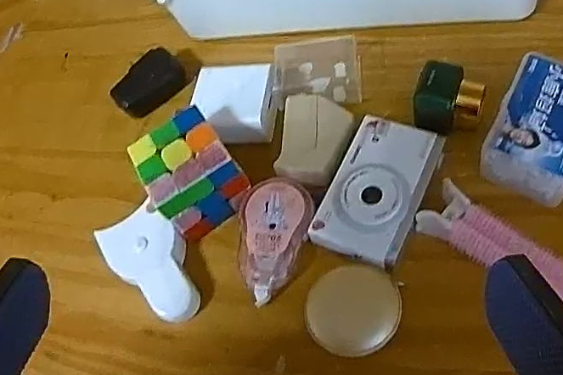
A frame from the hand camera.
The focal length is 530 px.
1. Is the pink tape dispenser over 2 cm wide?
Yes.
2. in the photo, does the round beige compact have to go down or up to get to the black charger?
Up.
3. Determine if the beige case at (310,139) sits right or left of the green bottle in the picture.
Left.
4. Given that the black charger won't move, must the beige case at (310,139) go left or right to reach it?
Left.
5. Is the measured width of the black charger below 10 cm?
Yes.
6. How do I get the white box at (233,101) to the location of the colour cube at (189,160)? Answer in camera directions: left/right, up/down, forward/back.
2 cm left, 4 cm down, 5 cm back.
7. Considering the gripper fingers open to 2 cm, is the beige case at (310,139) narrow enough to fit between them?
No.
8. Please say which way the blue-labelled pack must be moved horizontally for it to be centred in this photo.
Left.
